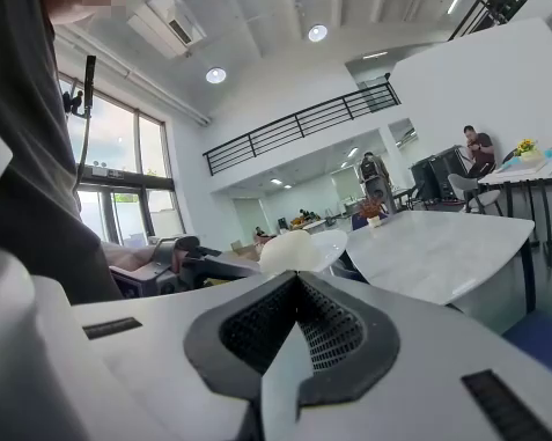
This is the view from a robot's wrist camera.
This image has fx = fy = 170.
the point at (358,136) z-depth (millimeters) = 3909
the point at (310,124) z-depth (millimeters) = 4182
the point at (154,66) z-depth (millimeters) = 3026
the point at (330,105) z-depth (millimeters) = 3955
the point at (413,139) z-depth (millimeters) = 4743
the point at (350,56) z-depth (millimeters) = 3480
